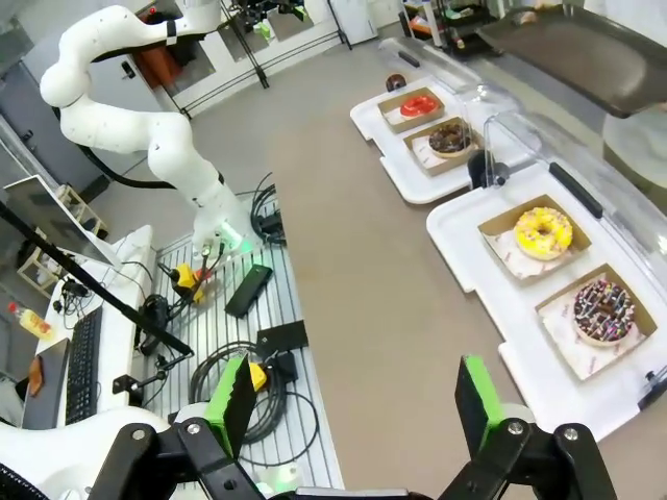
How far does the camera sit from the sprinkled donut near 603,308?
A. 0.78 meters
B. 1.51 meters
C. 0.41 meters
D. 2.93 meters
=> C
I'm trying to figure out if point 170,313 or point 145,65 is closer to the camera. Which?
A. point 170,313
B. point 145,65
=> A
When you look at this picture and think about how far things are from the camera, which would you say is nearer, point 41,320 or point 31,152?
A. point 41,320
B. point 31,152
=> A
For this image, is the camera closer to point 8,252 or not, when compared with point 193,104?
A. Yes
B. No
=> A
distance point 31,152 and point 8,252
A. 0.92 meters
B. 1.98 meters
C. 9.25 meters
D. 4.28 meters
=> B
How far back from the lens is point 394,20?
A. 7.84 meters
B. 3.63 meters
=> B
